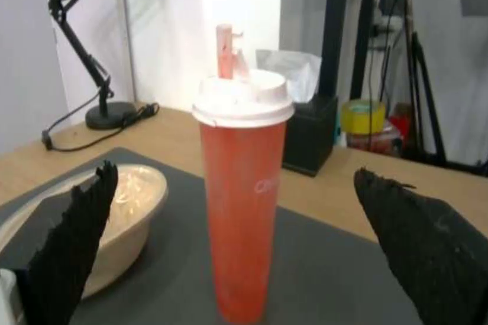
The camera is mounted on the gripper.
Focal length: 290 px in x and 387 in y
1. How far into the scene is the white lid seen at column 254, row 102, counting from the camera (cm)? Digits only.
22.4
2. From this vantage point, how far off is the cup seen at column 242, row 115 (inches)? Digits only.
8.5
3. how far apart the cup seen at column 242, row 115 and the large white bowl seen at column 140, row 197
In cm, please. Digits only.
24.4
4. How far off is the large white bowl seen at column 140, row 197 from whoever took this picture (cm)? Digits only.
41.7
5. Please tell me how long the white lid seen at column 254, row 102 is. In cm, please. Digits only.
7.7
